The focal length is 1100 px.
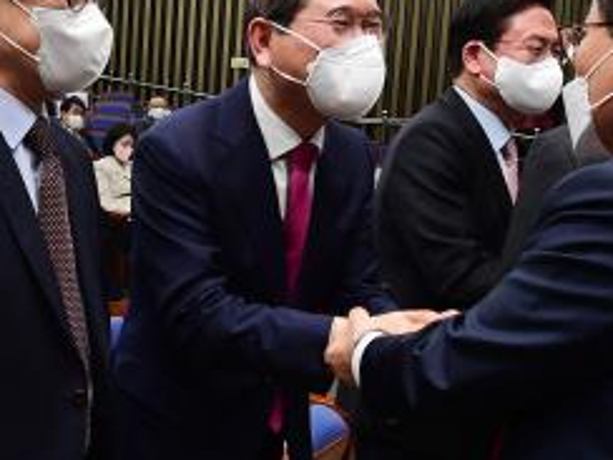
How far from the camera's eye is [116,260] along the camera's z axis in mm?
6944

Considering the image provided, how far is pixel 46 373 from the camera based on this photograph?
4.36ft

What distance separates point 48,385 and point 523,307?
0.57m

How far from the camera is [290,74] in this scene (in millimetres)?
1842

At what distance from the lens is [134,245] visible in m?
1.77

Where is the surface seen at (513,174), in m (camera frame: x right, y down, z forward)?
(0.42, -0.11, 2.42)

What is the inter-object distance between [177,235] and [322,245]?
0.29 meters

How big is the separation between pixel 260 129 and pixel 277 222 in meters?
0.16

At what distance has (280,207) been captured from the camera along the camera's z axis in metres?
1.83

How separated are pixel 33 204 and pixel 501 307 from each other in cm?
58

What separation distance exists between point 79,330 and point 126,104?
11.2 m

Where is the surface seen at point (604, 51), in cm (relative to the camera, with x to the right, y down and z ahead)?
(35, -21, 142)

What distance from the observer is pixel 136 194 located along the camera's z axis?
5.94ft

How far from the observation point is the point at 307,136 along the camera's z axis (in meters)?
1.88

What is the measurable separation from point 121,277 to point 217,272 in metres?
5.46

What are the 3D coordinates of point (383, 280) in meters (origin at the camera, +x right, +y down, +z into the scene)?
(0.14, 0.10, 2.21)

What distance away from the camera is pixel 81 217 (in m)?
1.51

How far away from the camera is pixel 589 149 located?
2128 mm
